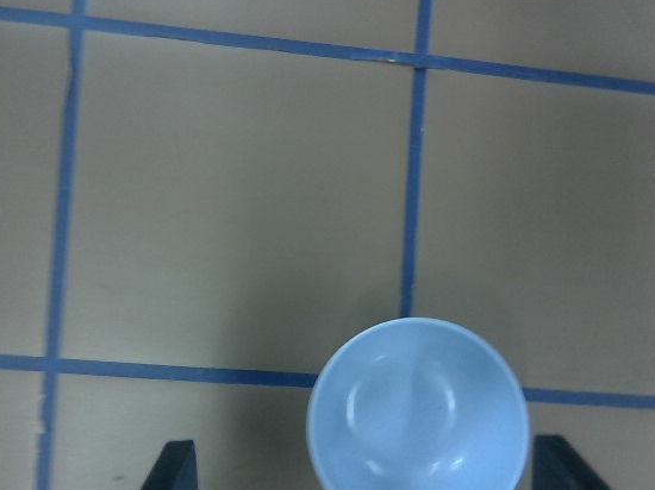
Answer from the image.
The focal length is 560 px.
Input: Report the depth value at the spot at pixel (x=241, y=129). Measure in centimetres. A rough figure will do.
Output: 37 cm
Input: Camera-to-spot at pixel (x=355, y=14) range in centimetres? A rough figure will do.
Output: 38 cm
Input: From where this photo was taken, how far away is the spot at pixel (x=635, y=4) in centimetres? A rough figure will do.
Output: 40 cm
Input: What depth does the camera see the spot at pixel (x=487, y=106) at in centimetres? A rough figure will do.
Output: 39 cm
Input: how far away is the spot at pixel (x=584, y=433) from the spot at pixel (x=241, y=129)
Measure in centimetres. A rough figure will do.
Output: 32 cm
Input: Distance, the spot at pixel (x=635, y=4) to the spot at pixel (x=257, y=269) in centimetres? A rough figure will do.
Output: 33 cm
